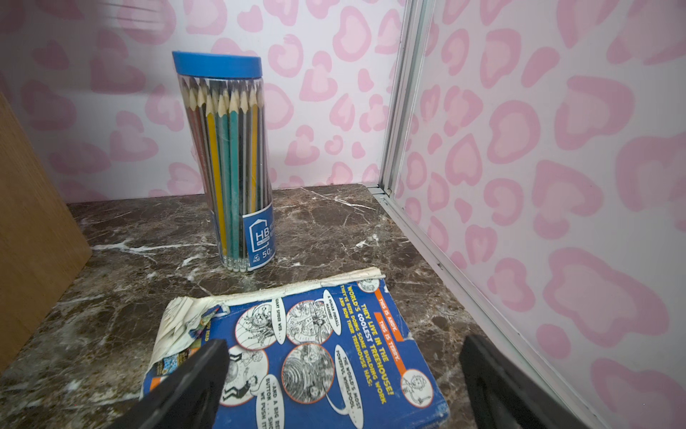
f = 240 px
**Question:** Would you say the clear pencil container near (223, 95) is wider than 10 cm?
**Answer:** No.

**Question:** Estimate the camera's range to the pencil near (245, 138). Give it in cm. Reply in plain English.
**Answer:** The pencil near (245, 138) is at a depth of 21 cm.

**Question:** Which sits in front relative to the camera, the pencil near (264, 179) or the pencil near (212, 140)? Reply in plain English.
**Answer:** Of the pencil near (264, 179) and the pencil near (212, 140), the one in front from the camera's view is the pencil near (212, 140).

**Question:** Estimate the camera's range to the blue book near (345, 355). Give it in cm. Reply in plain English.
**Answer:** The distance between the camera and the blue book near (345, 355) comes out to 19 cm.

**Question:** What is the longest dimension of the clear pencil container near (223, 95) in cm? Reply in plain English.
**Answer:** At full length, the clear pencil container near (223, 95) measures close to 20 cm.

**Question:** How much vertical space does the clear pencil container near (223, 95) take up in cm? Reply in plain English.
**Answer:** The clear pencil container near (223, 95) stands 20 cm high.

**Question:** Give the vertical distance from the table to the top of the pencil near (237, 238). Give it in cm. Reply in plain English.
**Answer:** Measured up from the table, the highest point of the pencil near (237, 238) is at 18 cm.

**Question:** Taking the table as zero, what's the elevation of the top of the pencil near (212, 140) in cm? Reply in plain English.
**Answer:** Measured up from the table, the highest point of the pencil near (212, 140) is at 17 cm.

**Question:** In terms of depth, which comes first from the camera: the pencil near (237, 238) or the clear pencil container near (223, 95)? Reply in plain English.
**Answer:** Of the pencil near (237, 238) and the clear pencil container near (223, 95), the shallower in depth is the clear pencil container.

